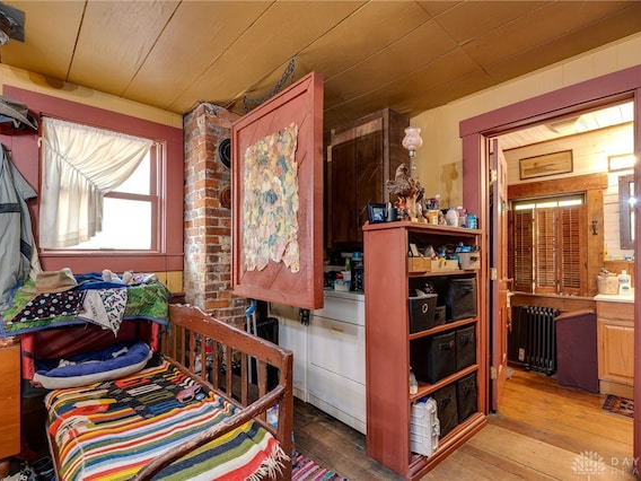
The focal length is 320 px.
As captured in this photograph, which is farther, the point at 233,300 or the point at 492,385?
the point at 233,300

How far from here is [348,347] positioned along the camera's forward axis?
2.25 metres

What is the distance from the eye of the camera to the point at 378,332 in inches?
76.0

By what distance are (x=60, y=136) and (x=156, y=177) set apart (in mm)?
690

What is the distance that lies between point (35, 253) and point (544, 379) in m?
4.47

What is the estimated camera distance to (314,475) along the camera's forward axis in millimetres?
1819

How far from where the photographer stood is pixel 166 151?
2.94 metres

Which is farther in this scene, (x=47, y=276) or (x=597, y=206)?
(x=597, y=206)

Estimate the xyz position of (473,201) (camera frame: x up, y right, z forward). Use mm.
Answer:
(303, 1198, 2458)

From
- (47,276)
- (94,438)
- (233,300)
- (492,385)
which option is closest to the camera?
(94,438)

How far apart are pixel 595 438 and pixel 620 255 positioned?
1.89 m

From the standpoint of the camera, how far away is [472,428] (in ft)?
7.13

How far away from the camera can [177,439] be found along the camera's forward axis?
4.62 feet

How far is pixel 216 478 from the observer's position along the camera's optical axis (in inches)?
46.3

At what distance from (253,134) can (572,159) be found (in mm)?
3332

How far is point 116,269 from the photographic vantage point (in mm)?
2665

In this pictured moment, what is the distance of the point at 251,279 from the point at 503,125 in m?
2.13

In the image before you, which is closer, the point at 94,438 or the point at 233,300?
the point at 94,438

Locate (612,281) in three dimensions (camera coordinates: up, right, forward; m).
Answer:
(-0.39, 2.79, 2.94)

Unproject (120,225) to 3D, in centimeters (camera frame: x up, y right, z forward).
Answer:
(13, -167, 278)

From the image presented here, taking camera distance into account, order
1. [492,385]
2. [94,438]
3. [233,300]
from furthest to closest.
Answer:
[233,300]
[492,385]
[94,438]

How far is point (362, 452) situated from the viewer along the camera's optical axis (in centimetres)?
204

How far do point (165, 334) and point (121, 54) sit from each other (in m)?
1.92
